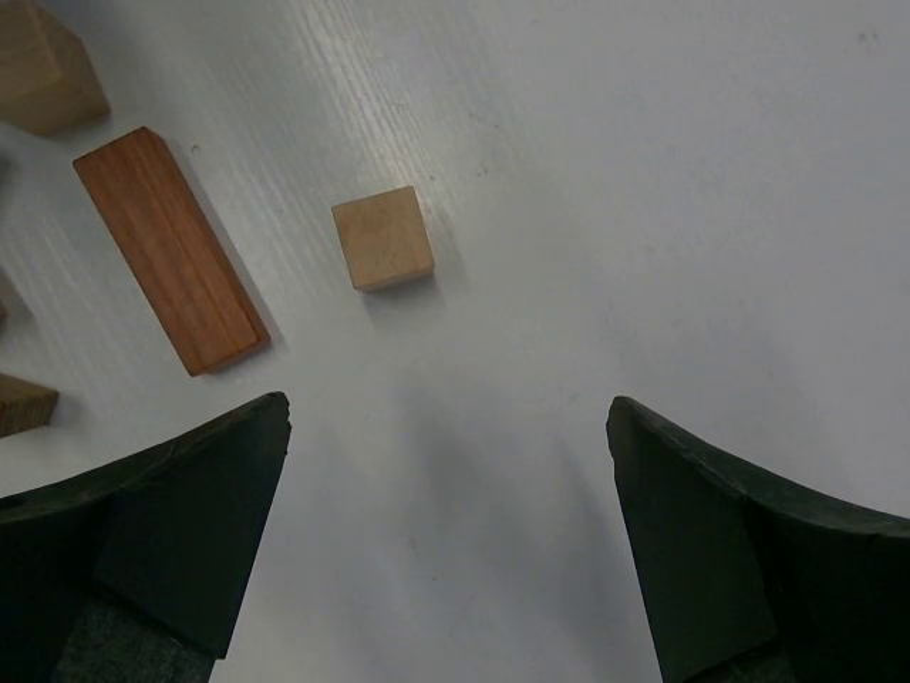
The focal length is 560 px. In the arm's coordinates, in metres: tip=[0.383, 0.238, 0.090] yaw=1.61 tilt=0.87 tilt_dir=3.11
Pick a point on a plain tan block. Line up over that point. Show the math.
Plain tan block: pixel (380, 226)
Going straight down, the gripper lands at: (439, 382)
Error right in the picture ≈ -0.022 m
Error up in the picture ≈ 0.057 m
Picture right, in the arm's axes = (cos(yaw), sin(yaw)) = (cos(1.61), sin(1.61)) = (-0.039, 0.999)
Picture up, in the arm's axes = (-sin(yaw), cos(yaw)) = (-0.999, -0.039)
Move = error right · picture right + error up · picture up = -0.022 · (-0.039, 0.999) + 0.057 · (-0.999, -0.039) = (-0.056, -0.024) m
New position = tip + move = (0.383, 0.238) + (-0.056, -0.024) = (0.327, 0.214) m
Distance to move = √((-0.056)² + (-0.024)²) = 0.061 m
Lined up before moving (within 0.02 m)? 0.061 ≥ 0.02, so no
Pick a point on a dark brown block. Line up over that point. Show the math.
Dark brown block: pixel (134, 181)
Going straight down, the gripper lands at: (439, 382)
Error right in the picture ≈ -0.111 m
Error up in the picture ≈ 0.076 m
Picture right, in the arm's axes = (cos(yaw), sin(yaw)) = (cos(1.61), sin(1.61)) = (-0.039, 0.999)
Picture up, in the arm's axes = (-sin(yaw), cos(yaw)) = (-0.999, -0.039)
Move = error right · picture right + error up · picture up = -0.111 · (-0.039, 0.999) + 0.076 · (-0.999, -0.039) = (-0.072, -0.114) m
New position = tip + move = (0.383, 0.238) + (-0.072, -0.114) = (0.311, 0.124) m
Distance to move = √((-0.072)² + (-0.114)²) = 0.135 m
Lined up before moving (within 0.02 m)? 0.135 ≥ 0.02, so no
